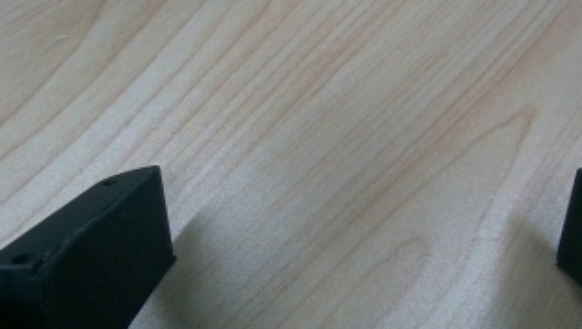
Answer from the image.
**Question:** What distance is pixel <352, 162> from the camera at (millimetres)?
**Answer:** 105 mm.

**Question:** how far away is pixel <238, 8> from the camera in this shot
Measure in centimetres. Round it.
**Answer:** 13 cm.

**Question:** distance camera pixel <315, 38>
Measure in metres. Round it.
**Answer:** 0.12 m.

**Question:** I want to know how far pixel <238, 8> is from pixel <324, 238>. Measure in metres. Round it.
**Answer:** 0.08 m.

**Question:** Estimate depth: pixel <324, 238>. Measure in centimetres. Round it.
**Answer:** 10 cm.

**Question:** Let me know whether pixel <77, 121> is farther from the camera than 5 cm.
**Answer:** Yep.

